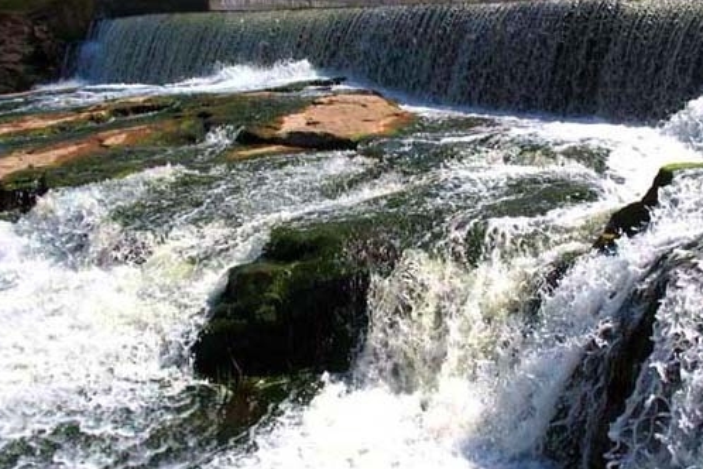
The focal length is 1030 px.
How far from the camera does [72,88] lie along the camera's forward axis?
626 inches

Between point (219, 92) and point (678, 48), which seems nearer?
point (678, 48)

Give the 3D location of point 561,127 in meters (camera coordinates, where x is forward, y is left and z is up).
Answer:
(9.62, -1.96, 1.00)

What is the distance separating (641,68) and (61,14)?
11.4 m

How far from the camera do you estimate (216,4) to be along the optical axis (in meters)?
17.2

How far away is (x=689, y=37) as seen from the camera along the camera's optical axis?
9959mm

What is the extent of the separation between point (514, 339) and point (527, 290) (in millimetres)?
305

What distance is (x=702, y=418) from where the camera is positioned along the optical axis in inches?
136

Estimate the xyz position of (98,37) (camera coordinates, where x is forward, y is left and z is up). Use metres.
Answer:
(17.76, 4.30, 3.35)

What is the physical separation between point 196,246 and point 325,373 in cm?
155

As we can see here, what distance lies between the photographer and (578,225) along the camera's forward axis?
19.1 feet

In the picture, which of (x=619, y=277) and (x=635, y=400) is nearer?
(x=635, y=400)

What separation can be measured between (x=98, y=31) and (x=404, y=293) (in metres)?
13.8

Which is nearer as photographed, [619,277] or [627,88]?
[619,277]

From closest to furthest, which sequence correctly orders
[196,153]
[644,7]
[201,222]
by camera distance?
[201,222]
[196,153]
[644,7]

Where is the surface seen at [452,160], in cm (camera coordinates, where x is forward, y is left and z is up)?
(786, -77, 56)

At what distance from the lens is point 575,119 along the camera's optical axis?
10872 mm

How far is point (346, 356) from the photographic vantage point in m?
5.43

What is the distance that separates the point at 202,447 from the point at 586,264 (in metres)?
2.00

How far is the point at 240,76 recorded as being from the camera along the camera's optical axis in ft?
48.0

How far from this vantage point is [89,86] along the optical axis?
1580 centimetres

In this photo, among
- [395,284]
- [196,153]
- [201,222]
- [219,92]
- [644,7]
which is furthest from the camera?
[219,92]

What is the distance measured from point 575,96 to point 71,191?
5.84 meters
